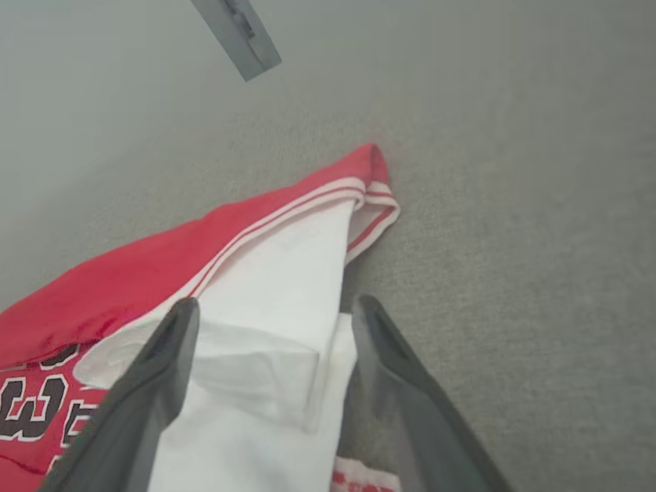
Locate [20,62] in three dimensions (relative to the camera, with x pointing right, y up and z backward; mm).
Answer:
(-541, 329, -622)

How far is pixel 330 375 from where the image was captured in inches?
4.94

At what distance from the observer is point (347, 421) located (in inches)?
5.52

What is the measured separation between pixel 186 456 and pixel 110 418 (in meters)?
0.099

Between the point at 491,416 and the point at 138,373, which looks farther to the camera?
the point at 491,416

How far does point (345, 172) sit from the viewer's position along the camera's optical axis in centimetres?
17.7

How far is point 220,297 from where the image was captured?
0.170m

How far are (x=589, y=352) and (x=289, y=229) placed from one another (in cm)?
11.4

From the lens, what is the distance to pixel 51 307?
0.757ft

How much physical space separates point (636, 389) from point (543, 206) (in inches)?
2.73

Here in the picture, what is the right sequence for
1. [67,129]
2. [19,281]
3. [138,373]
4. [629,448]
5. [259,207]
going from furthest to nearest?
[67,129] > [19,281] > [259,207] > [629,448] > [138,373]

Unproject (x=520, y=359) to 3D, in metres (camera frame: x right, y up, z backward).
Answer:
(0.061, -0.037, -0.131)

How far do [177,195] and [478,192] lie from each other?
0.674 feet

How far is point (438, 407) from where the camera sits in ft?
0.233

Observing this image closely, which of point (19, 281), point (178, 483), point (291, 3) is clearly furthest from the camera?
point (291, 3)

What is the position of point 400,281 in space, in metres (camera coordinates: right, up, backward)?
(0.029, -0.015, -0.162)

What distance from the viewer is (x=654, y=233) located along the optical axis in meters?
0.138

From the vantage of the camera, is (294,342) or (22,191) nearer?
(294,342)

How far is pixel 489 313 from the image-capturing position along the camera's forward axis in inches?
5.62

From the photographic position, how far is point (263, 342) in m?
0.128

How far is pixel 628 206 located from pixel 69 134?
89.6 cm

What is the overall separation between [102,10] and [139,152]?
0.351 metres

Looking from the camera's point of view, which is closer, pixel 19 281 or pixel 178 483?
pixel 178 483
